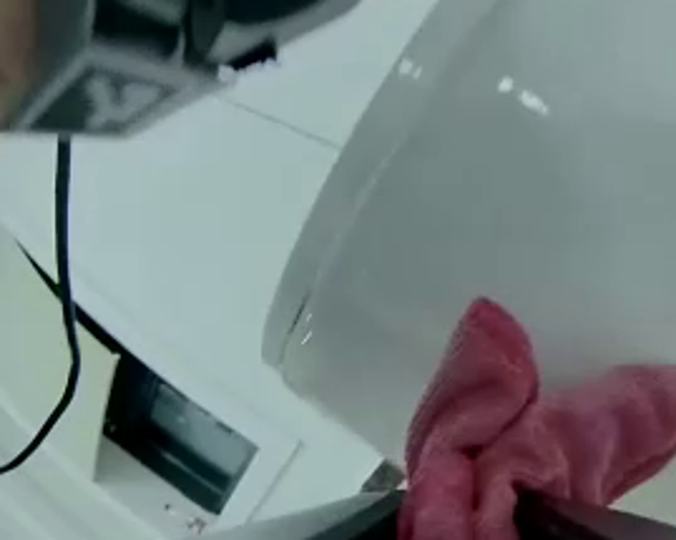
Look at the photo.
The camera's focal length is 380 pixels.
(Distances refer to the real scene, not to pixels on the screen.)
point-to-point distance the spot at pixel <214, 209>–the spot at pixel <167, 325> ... 39.9cm
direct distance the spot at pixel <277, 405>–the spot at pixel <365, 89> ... 91.3cm
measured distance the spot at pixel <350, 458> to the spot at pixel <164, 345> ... 68.5cm
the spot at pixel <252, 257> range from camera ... 108.5cm
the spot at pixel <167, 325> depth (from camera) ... 121.3cm
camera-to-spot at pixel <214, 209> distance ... 110.1cm
